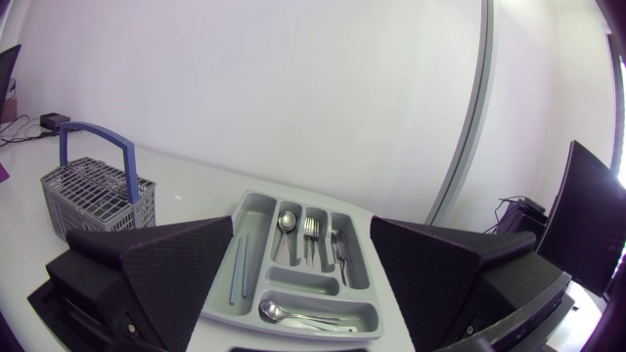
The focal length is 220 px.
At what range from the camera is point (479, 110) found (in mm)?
510

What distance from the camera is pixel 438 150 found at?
2.662 ft

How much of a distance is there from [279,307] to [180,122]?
71.4cm

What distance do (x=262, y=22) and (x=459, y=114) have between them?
864 millimetres

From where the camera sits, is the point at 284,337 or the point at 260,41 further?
the point at 260,41

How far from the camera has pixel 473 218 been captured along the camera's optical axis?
3.082ft

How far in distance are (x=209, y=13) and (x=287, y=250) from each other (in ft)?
2.652

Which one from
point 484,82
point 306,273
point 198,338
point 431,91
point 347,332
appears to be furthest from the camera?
point 431,91

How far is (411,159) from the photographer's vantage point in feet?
2.684

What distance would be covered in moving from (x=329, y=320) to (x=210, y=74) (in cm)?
78.0

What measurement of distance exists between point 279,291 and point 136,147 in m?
0.809

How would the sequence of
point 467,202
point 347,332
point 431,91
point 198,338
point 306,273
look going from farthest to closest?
point 467,202
point 431,91
point 306,273
point 347,332
point 198,338

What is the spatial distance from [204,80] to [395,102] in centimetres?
69.3

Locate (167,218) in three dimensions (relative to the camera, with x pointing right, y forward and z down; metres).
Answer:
(-0.304, 0.421, 0.120)

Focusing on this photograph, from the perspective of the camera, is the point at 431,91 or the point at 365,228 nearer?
the point at 365,228

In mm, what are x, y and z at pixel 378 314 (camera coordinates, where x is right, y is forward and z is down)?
(120, 285, 241)

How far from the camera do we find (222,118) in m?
0.735

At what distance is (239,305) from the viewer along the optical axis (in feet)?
0.928

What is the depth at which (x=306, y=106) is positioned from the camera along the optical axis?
74.0 centimetres

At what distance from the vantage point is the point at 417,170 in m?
0.833

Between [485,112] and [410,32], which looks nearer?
[485,112]

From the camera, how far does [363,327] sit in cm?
28.5

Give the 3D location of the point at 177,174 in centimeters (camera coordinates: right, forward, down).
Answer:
(-40.3, 62.8, 3.1)
